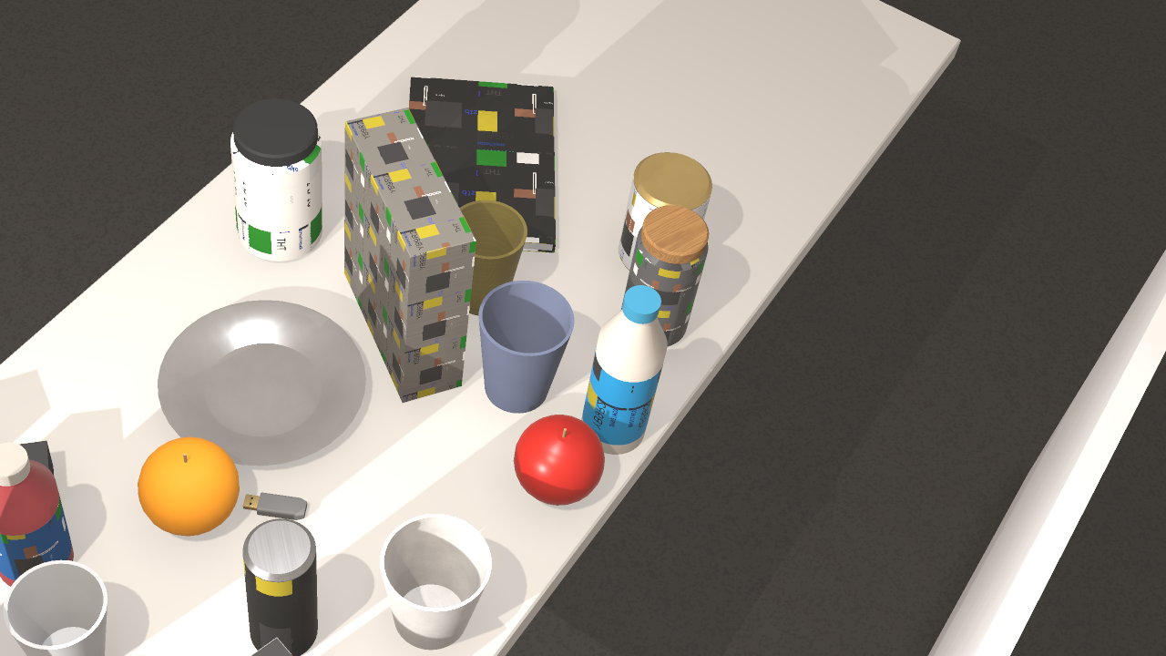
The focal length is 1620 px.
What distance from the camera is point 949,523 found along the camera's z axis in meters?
2.193

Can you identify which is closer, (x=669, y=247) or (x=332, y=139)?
(x=669, y=247)

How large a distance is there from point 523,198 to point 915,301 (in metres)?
1.015

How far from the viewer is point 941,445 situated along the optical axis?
7.457 ft

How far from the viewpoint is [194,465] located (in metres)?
1.289

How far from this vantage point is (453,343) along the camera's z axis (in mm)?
1400

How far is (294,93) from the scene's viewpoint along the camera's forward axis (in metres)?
2.546

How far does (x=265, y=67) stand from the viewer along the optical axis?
257.3cm

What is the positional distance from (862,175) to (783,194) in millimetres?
105

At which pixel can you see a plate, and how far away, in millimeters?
[262, 381], 1431 millimeters

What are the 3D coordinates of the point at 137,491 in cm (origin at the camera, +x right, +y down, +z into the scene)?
(-37.2, 13.7, 135.3)

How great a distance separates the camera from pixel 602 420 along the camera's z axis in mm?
1398

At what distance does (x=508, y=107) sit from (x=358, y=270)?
29.5 cm

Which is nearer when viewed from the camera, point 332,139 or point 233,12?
point 332,139

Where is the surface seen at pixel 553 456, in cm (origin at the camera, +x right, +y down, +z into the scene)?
(-2.5, 10.6, 134.3)

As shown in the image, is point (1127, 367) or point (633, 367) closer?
point (1127, 367)

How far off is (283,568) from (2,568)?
25.3 centimetres

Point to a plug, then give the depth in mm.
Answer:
[276, 506], 1349 mm

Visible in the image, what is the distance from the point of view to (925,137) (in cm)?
265.6
